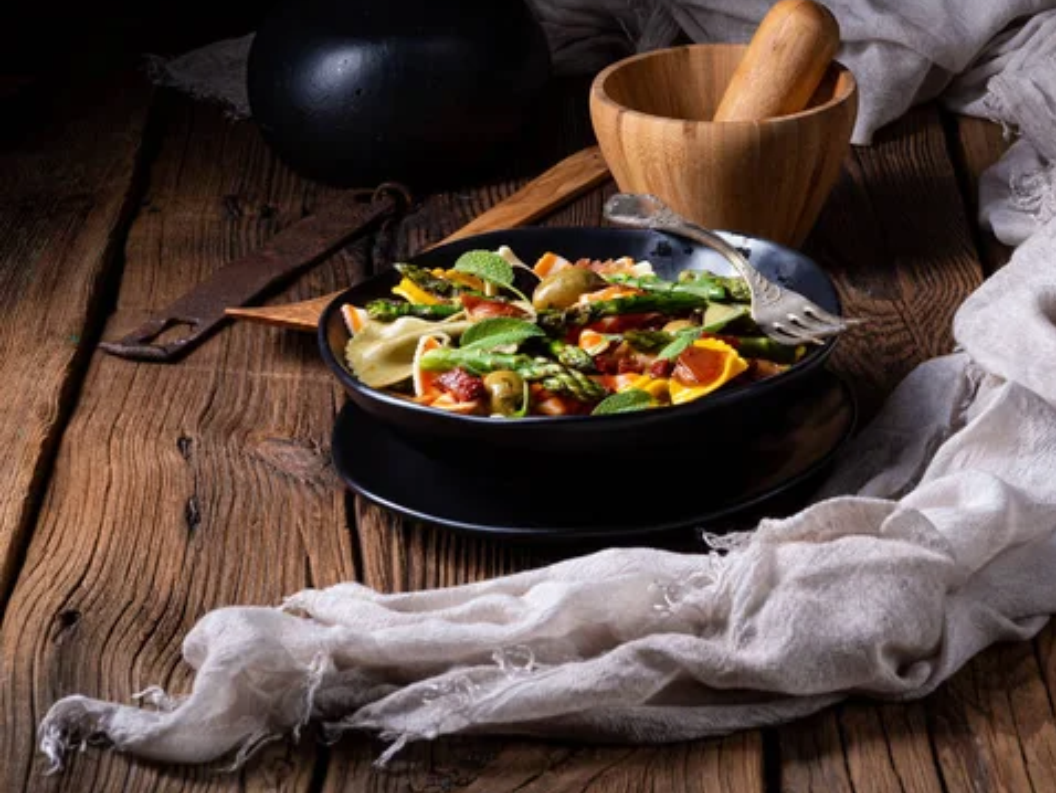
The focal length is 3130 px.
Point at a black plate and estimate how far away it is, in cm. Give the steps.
Pixel: (597, 493)
Opposite edges: (345, 484), (831, 458)
Apparent size = sqrt((831 - 345)**2 + (484 - 458)**2) = 487 px
Actual size ~ 21.2 cm
Distance = focal length * actual size / apparent size = 3130 * 21.2 / 487 = 136.3 cm
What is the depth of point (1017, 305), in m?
1.47
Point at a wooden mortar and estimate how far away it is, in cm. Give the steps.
Pixel: (727, 129)
Opposite edges: (599, 144), (856, 107)
Apparent size = sqrt((856 - 599)**2 + (144 - 107)**2) = 260 px
Actual size ~ 13.2 cm
Distance = focal length * actual size / apparent size = 3130 * 13.2 / 260 = 158.9 cm
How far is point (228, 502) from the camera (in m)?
1.40
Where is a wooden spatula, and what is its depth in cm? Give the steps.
Pixel: (495, 217)
Opposite edges: (239, 319), (602, 164)
Apparent size = sqrt((602 - 239)**2 + (319 - 164)**2) = 395 px
Actual size ~ 21.6 cm
Distance = focal length * actual size / apparent size = 3130 * 21.6 / 395 = 171.2 cm
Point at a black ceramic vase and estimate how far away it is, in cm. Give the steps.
Pixel: (396, 65)
Opposite edges: (250, 93), (544, 38)
Apparent size = sqrt((544 - 250)**2 + (93 - 38)**2) = 299 px
Actual size ~ 16.3 cm
Distance = focal length * actual size / apparent size = 3130 * 16.3 / 299 = 170.6 cm
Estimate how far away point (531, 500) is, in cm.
135.7
